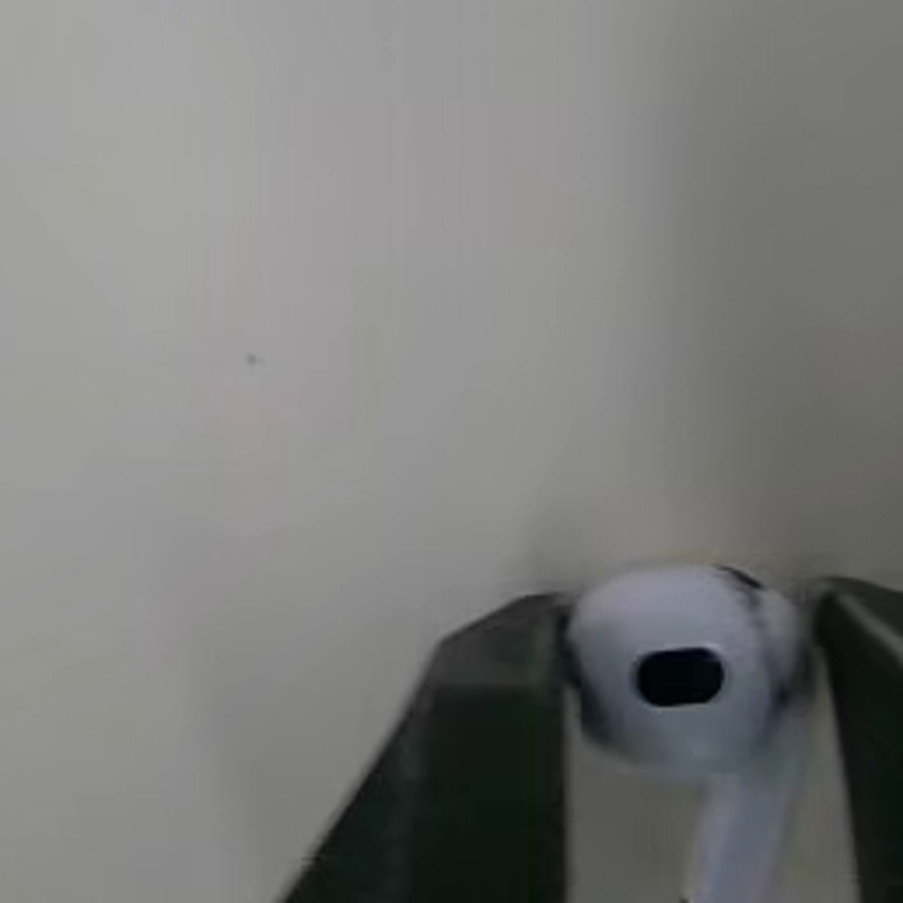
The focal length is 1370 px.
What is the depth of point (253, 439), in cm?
9.9
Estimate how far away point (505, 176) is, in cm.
9.2
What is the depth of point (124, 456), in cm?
10.0
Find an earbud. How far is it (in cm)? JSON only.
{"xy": [687, 659], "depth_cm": 9.8}
